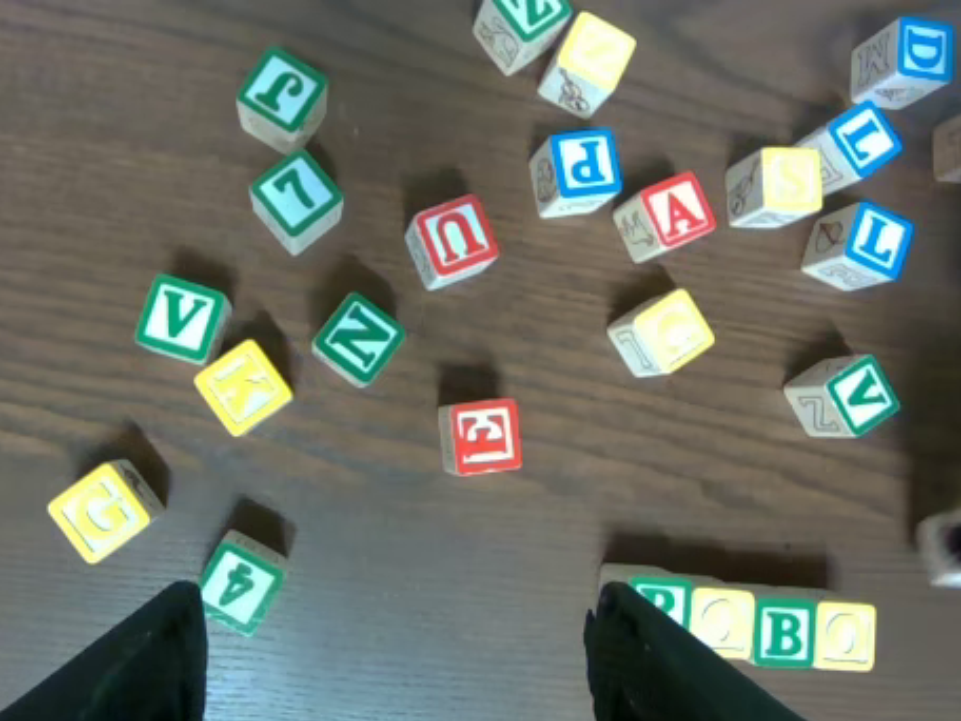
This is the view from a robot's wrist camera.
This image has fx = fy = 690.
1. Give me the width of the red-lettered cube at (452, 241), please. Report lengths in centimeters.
around 3.6cm
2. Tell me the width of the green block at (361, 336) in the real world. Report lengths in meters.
around 0.030m
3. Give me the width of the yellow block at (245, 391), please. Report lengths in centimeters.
around 3.0cm
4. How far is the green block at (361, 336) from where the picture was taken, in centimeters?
around 29.0cm
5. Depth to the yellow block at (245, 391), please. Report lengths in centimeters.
around 28.4cm
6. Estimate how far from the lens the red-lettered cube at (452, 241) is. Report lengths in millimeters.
around 299mm
